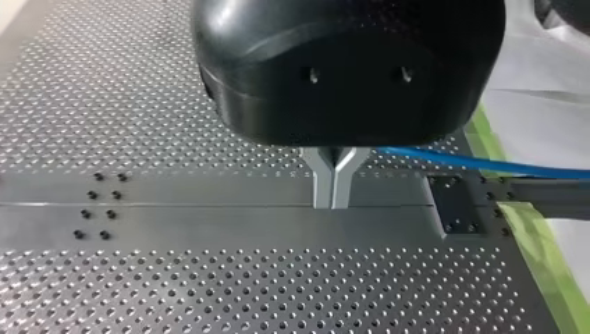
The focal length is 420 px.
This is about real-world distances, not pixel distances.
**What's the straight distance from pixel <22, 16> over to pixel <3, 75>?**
Around 19.3 cm.

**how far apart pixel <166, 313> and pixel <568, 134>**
approx 66.9 cm

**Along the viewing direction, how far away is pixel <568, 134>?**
Looks like 69.7 cm.

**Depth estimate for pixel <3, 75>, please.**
That's 68.0 cm.

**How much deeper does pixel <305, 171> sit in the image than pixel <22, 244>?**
10.7 cm farther.

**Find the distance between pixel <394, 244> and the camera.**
52.7 cm, roughly.

